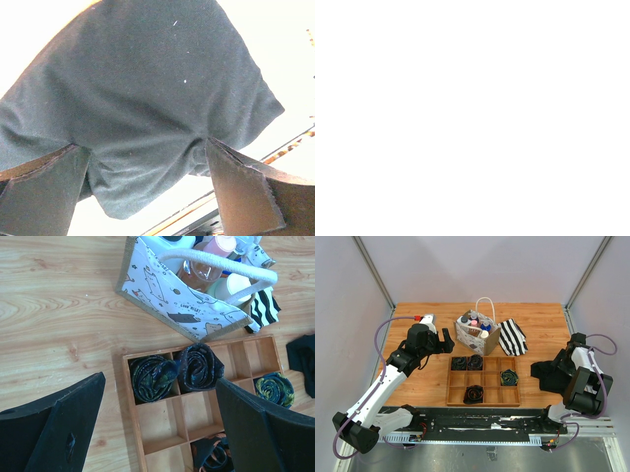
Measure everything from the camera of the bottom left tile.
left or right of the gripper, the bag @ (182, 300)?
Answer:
right
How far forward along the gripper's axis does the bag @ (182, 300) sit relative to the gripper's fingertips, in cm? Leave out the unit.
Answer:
17
